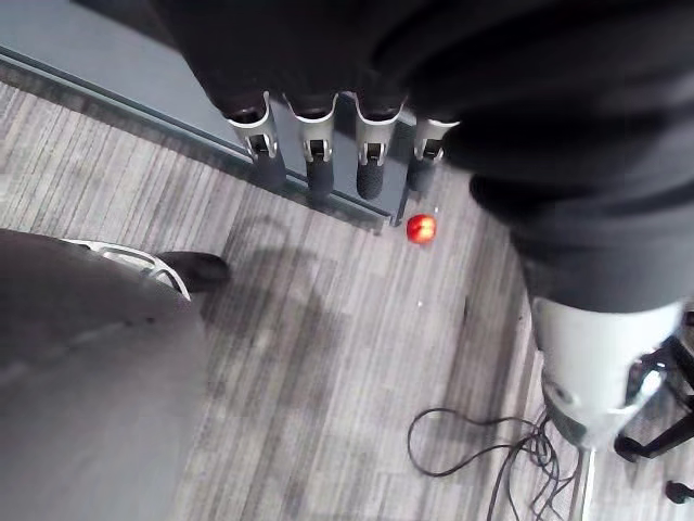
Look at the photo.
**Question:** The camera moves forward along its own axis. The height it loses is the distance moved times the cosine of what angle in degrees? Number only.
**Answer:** 18

